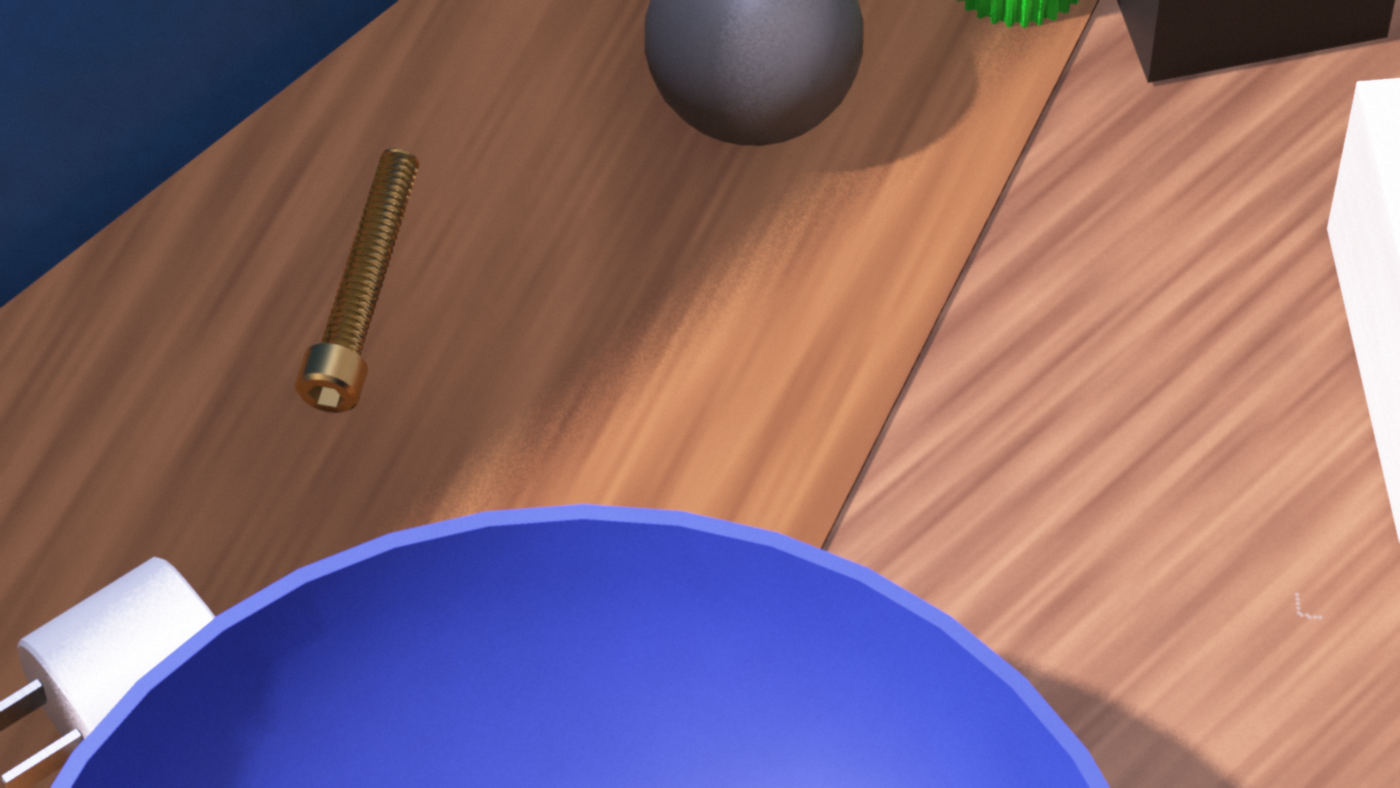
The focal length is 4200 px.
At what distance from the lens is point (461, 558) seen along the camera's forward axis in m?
0.72

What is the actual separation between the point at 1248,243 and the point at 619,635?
0.16 metres

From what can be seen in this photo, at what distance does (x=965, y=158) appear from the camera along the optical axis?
82.7cm

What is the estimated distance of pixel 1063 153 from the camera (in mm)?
830

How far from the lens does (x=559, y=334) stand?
2.637ft

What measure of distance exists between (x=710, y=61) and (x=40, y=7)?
0.419ft

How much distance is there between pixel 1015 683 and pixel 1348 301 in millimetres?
142

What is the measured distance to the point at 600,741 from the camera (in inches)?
28.94

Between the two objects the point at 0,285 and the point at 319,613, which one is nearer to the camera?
the point at 319,613

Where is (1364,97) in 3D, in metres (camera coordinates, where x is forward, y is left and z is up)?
(0.777, -0.123, 0.055)

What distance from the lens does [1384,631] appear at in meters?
0.77

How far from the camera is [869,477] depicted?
0.79 m

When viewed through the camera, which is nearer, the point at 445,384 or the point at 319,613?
the point at 319,613

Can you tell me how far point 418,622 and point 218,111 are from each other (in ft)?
0.47

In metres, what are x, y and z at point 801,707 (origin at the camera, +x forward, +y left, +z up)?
(0.727, -0.018, -0.054)

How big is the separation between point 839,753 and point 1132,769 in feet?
0.20

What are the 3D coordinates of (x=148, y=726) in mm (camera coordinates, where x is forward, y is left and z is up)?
(703, 92, -56)

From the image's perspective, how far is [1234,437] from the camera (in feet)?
2.60

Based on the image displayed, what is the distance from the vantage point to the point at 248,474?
786 mm

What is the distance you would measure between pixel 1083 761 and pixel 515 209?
188 millimetres

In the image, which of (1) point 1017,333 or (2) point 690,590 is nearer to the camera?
(2) point 690,590
